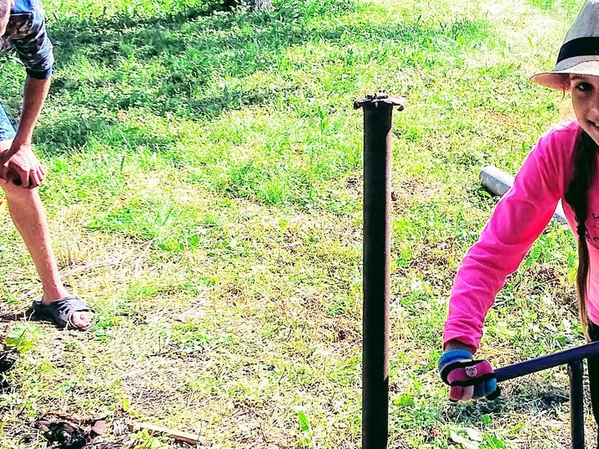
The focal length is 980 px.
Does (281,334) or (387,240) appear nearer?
(387,240)

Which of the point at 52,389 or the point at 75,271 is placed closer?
the point at 52,389

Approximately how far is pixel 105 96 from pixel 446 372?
19.2 ft

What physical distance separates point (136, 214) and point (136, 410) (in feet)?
5.81

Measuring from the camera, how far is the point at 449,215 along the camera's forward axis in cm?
502

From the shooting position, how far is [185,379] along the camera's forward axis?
385cm

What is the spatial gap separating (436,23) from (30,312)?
5560mm

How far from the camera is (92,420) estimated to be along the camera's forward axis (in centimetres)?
362

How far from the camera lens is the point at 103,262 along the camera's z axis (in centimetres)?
483

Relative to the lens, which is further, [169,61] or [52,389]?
[169,61]

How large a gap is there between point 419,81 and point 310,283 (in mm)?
3015

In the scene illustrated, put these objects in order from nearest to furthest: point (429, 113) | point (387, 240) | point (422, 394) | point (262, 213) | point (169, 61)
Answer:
point (387, 240)
point (422, 394)
point (262, 213)
point (429, 113)
point (169, 61)

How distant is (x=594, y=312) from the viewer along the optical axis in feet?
7.94

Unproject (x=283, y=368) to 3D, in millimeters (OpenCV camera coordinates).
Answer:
(-58, 559, 3855)

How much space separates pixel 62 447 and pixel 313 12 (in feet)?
21.6

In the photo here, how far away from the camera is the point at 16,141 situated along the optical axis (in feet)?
13.1

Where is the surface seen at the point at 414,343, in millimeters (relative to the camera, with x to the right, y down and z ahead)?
(465, 481, 3947)

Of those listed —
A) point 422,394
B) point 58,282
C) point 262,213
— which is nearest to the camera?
point 422,394

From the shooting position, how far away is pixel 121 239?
16.6 ft

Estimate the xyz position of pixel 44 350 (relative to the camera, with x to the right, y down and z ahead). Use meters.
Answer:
(-1.00, 0.50, 4.05)

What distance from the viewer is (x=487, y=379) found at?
70.7 inches

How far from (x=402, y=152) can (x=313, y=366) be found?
2.29 m

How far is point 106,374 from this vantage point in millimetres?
3894
